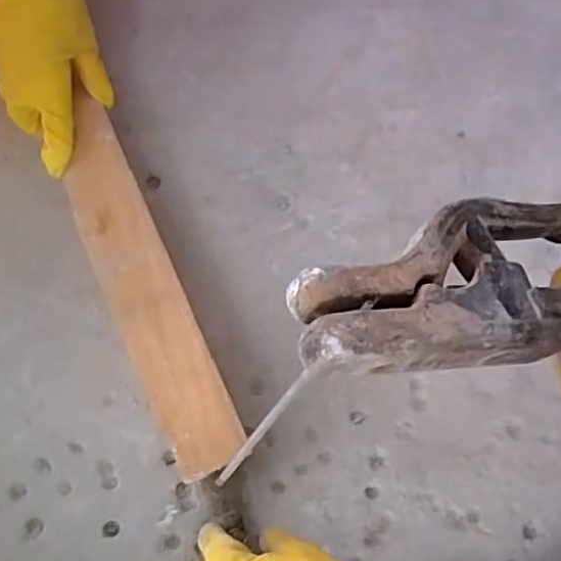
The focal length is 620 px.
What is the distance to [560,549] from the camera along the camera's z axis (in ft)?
1.810

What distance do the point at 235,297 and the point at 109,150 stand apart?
172 millimetres

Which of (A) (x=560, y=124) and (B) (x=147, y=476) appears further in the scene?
(A) (x=560, y=124)

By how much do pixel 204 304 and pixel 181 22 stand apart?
292 millimetres

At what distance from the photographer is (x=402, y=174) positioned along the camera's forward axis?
618mm

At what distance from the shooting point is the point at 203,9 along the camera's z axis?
0.642m

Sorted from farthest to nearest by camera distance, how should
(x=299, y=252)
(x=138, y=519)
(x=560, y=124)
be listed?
(x=560, y=124), (x=299, y=252), (x=138, y=519)

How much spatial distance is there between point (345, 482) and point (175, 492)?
150mm

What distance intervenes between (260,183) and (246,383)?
191mm

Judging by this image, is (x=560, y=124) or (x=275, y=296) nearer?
(x=275, y=296)

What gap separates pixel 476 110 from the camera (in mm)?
644

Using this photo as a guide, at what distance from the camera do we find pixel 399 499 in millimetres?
555

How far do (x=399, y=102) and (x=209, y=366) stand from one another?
1.090ft

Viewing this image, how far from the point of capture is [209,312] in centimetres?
57.1

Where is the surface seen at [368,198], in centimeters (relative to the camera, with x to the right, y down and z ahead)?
(8.6, -8.0, 60.7)

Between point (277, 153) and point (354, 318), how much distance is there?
1.287 feet

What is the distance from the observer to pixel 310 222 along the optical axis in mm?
595

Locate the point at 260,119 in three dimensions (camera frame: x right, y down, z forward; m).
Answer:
(-0.020, -0.161, 0.621)

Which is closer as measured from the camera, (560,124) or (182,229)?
(182,229)

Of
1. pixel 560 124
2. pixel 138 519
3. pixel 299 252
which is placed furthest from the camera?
pixel 560 124

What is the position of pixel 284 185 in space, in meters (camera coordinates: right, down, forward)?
(0.004, -0.092, 0.602)

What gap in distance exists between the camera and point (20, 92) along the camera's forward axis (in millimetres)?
513

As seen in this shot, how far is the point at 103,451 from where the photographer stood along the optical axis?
540 millimetres
